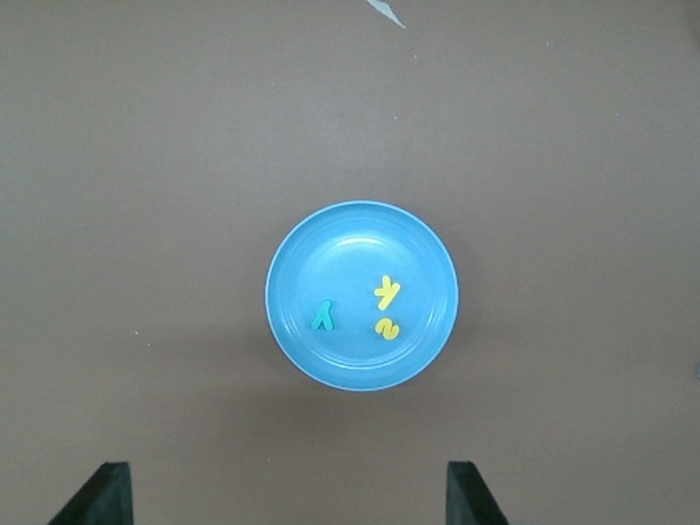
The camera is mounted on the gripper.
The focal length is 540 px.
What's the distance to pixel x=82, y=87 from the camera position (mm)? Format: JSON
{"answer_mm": 546}
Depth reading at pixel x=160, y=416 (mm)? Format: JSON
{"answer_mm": 577}
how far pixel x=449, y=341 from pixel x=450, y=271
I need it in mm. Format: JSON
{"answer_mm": 83}
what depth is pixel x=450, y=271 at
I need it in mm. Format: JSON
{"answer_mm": 550}
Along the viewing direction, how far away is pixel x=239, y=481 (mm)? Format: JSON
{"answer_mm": 585}
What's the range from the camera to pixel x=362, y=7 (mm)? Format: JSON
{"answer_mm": 550}
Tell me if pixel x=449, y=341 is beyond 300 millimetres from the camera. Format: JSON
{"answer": true}
